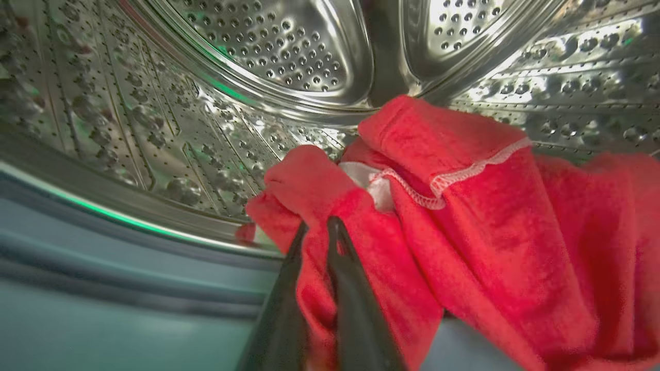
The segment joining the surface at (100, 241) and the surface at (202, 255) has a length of 41mm.
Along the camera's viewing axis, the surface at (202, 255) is 118mm out.
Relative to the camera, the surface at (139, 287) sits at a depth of 102mm.
